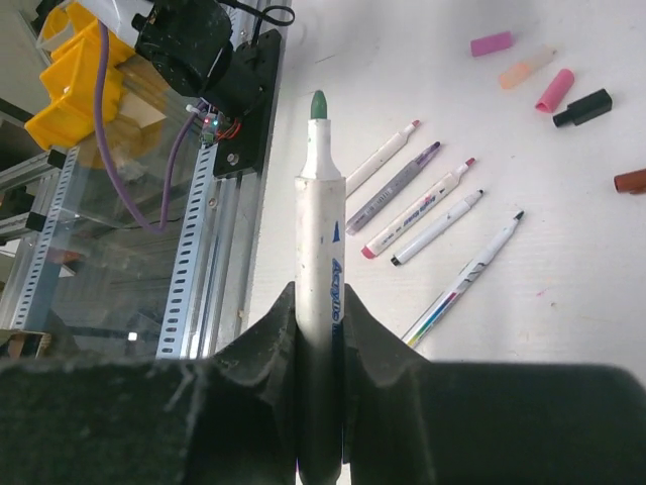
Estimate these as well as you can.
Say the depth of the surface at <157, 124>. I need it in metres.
0.611 meters
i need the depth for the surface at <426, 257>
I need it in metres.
0.299 meters
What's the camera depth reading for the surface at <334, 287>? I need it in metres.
0.100 meters
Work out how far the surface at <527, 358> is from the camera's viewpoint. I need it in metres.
0.244 meters
